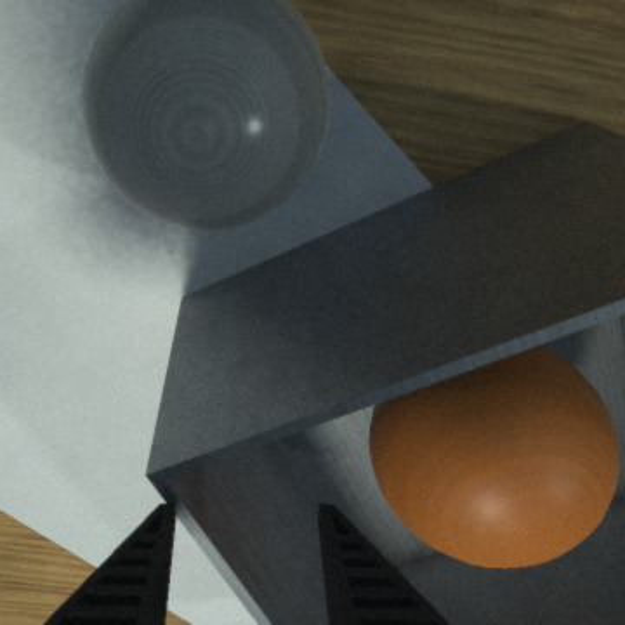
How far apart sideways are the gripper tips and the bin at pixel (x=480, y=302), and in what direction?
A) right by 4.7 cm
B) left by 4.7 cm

A) right by 4.7 cm

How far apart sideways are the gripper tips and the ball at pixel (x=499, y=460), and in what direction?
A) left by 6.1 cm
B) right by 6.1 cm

B) right by 6.1 cm

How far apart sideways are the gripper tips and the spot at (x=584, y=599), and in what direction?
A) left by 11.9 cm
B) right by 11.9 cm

B) right by 11.9 cm

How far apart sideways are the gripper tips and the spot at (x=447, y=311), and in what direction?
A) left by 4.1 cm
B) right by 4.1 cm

B) right by 4.1 cm

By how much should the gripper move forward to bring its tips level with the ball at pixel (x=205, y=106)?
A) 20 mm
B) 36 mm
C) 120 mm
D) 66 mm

A) 20 mm

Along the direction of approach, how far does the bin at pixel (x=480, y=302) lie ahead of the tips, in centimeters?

1.3 cm

